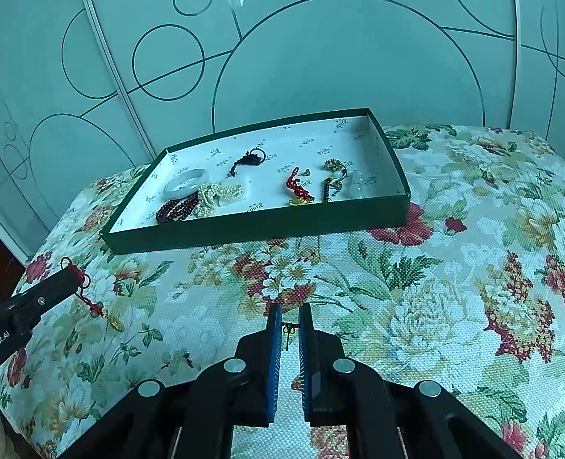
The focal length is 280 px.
Find the depth of the floral cushion seen at <469, 291>.
It's 6.5 in away.
Say how far the floral cushion seen at <469, 291> is from point <466, 222>.
Somewhere around 3.1 in.
Order point <384, 57> and point <185, 90> by distance to the camera: which is closest?
It looks like point <384, 57> is nearer.
Does point <405, 430> appear deeper in the image than point <466, 222>? (Y/N)
N
Which is nearer in depth, point <400, 185> or point <293, 153>?
Point <400, 185>.
I want to know how far point <512, 185> is from the camera.
Estimated at 8.9 in.
